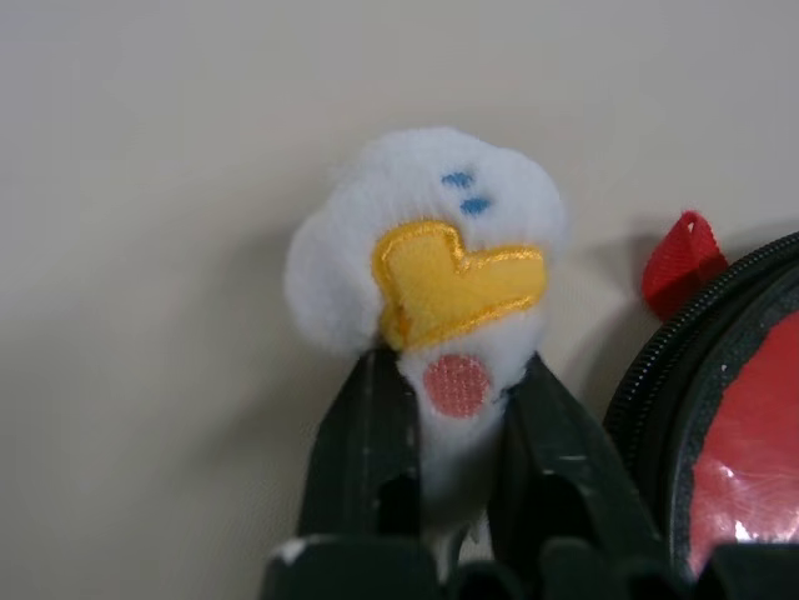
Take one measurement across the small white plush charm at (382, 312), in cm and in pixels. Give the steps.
Real size ~ 4.0 cm
Edges: (286, 281), (527, 360)
Size in the image = sqrt((527 - 286)**2 + (360 - 281)**2) = 254 px
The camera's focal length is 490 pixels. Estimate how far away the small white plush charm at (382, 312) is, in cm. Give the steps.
Distance from the camera = focal length * real size / size in the image = 490 * 4.0 / 254 = 7.7 cm
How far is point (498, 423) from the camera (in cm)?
7.0
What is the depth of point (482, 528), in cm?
7.9
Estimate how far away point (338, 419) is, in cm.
6.7
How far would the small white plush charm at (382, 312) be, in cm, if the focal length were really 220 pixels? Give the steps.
Distance from the camera = focal length * real size / size in the image = 220 * 4.0 / 254 = 3.5 cm
